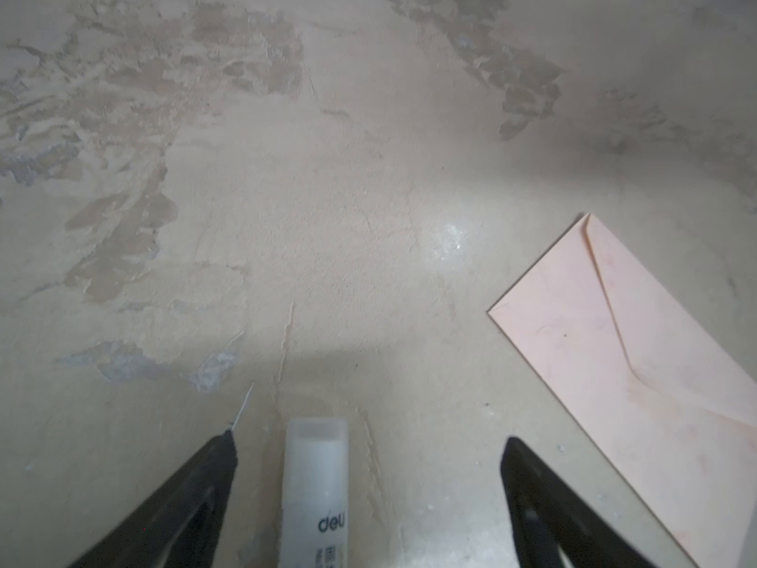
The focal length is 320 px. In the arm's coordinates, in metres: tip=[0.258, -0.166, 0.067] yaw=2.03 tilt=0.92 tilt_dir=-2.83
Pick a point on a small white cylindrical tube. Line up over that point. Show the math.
Small white cylindrical tube: at (315, 466)
Spot straight below the gripper: (344, 453)
Offset right in the picture ≈ -0.011 m
Offset up in the picture ≈ -0.004 m
Picture right, in the arm's axes = (cos(yaw), sin(yaw)) = (cos(2.03), sin(2.03)) = (-0.443, 0.896)
Picture up, in the arm's axes = (-sin(yaw), cos(yaw)) = (-0.896, -0.443)
Move = offset right × picture right + offset up × picture up = -0.011 × (-0.443, 0.896) + (-0.004) × (-0.896, -0.443) = (0.008, -0.008) m
New position = tip + move = (0.258, -0.166) + (0.008, -0.008) = (0.266, -0.174) m
Length of the move = √(0.008² + (-0.008)²) = 0.011 m
Already lined up (within 0.02 m)? 0.011 < 0.02, so yes
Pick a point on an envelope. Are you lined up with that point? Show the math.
Envelope: at (669, 407)
Spot straight below the gripper: (344, 453)
Offset right in the picture ≈ 0.189 m
Offset up in the picture ≈ 0.018 m
Picture right, in the arm's axes = (cos(yaw), sin(yaw)) = (cos(2.03), sin(2.03)) = (-0.443, 0.896)
Picture up, in the arm's axes = (-sin(yaw), cos(yaw)) = (-0.896, -0.443)
Move = offset right × picture right + offset up × picture up = 0.189 × (-0.443, 0.896) + 0.018 × (-0.896, -0.443) = (-0.100, 0.161) m
New position = tip + move = (0.258, -0.166) + (-0.100, 0.161) = (0.158, -0.005) m
Length of the move = √((-0.100)² + 0.161²) = 0.190 m
Lined up (within 0.02 m)? 0.190 ≥ 0.02, so no
